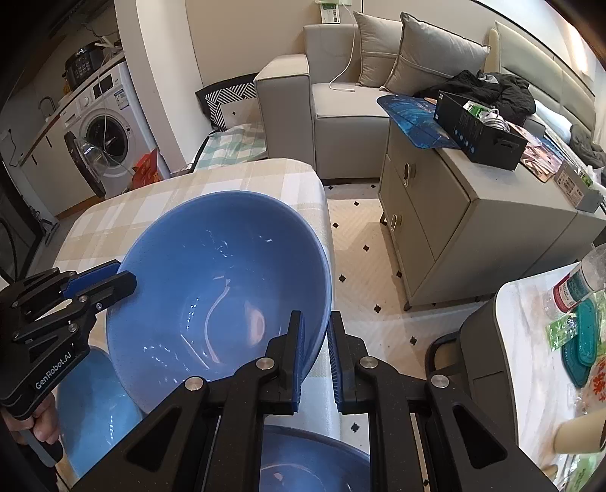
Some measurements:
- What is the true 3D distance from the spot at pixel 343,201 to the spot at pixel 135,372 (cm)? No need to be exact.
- Roughly 93 centimetres in a straight line.
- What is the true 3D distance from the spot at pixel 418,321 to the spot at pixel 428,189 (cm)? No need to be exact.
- Roughly 42 centimetres in a straight line.
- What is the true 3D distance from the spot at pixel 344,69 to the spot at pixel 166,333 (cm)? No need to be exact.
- Roughly 140 centimetres in a straight line.
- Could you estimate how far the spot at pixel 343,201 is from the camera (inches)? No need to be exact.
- About 37 inches.
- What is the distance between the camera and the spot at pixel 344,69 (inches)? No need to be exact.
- Depth: 37 inches.
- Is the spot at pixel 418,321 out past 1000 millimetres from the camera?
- No
